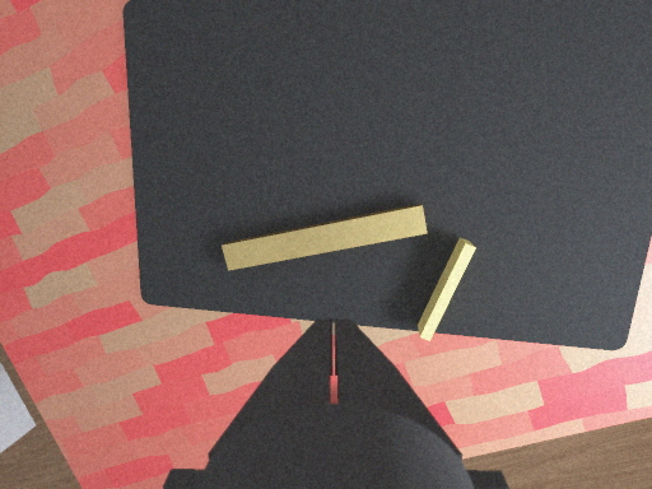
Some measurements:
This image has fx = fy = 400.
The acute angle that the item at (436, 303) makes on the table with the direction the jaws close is 69 deg.
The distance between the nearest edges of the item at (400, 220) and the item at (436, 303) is 2.7 cm.
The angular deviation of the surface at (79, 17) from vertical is 90 deg.
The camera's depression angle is 75 deg.
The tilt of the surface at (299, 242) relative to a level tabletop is 0 deg.
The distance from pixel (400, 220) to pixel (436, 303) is 7.1 cm.
